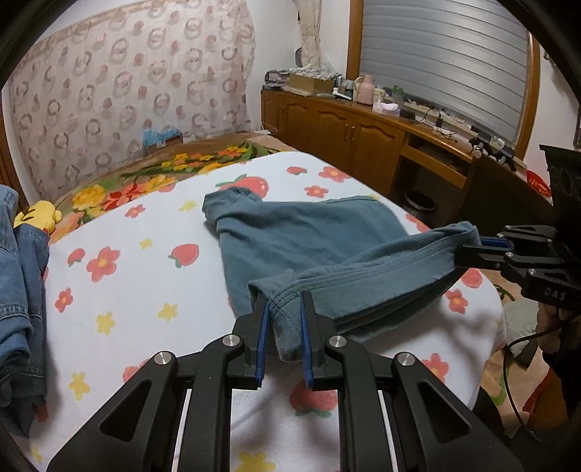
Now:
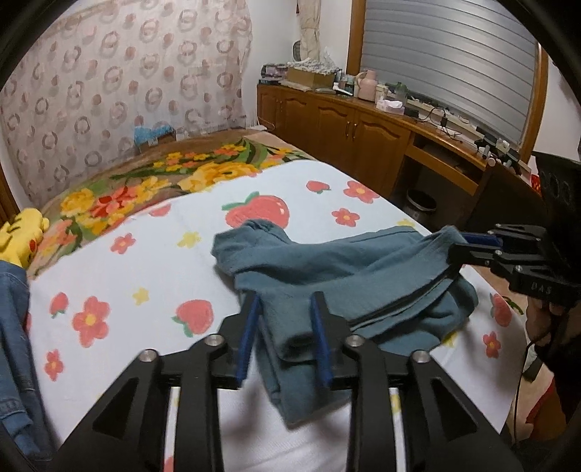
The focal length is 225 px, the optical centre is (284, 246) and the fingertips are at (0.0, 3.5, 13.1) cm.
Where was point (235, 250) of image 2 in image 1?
[218, 205]
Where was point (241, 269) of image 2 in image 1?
[221, 216]
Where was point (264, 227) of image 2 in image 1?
[244, 192]
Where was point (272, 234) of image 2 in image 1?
[250, 198]
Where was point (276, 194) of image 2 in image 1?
[260, 176]
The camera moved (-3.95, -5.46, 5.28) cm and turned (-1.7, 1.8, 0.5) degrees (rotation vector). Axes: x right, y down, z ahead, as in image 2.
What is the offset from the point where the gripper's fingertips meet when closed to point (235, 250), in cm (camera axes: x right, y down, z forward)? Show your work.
Same point in image 1: (218, 205)
Lens distortion: small
With the camera's turn undone = (218, 205) rotated by (1.7, -1.8, -0.5) degrees = (209, 198)
Disparity in y = 198 - 250 = -52 px
Pixels from centre = 198 - 246 = -48 px
Depth = (focal length * move down - pixels from centre * move ahead) / disparity = (225 * (-5.46) - (-48) * 5.28) / (-52) = (-1228.5 - (-253.44)) / (-52) = -975.06 / (-52) = 18.8 cm
Right of the camera = (x - centre x) * depth / focal length = (235 - 284) * 18.8 / 225 = -4.1 cm
Down from the camera = (y - centre y) * depth / focal length = (250 - 246) * 18.8 / 225 = 0.3 cm
Offset = (right, down, depth) - fingertips = (-4.1, 0.3, 18.8) - (0.0, 3.5, 13.1) = (-4.1, -3.2, 5.7) cm
Between the fingers? no
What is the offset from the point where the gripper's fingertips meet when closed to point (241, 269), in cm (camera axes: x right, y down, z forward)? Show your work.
Same point in image 1: (221, 216)
Lens distortion: small
With the camera's turn undone = (221, 216) rotated by (1.7, -1.8, -0.5) degrees = (213, 209)
Disparity in y = 209 - 269 = -60 px
Pixels from centre = 209 - 246 = -37 px
Depth = (focal length * move down - pixels from centre * move ahead) / disparity = (225 * (-5.46) - (-37) * 5.28) / (-60) = (-1228.5 - (-195.36)) / (-60) = -1033.14 / (-60) = 17.2 cm
Right of the camera = (x - centre x) * depth / focal length = (241 - 284) * 17.2 / 225 = -3.3 cm
Down from the camera = (y - centre y) * depth / focal length = (269 - 246) * 17.2 / 225 = 1.8 cm
Offset = (right, down, depth) - fingertips = (-3.3, 1.8, 17.2) - (0.0, 3.5, 13.1) = (-3.3, -1.7, 4.1) cm
Between the fingers? no
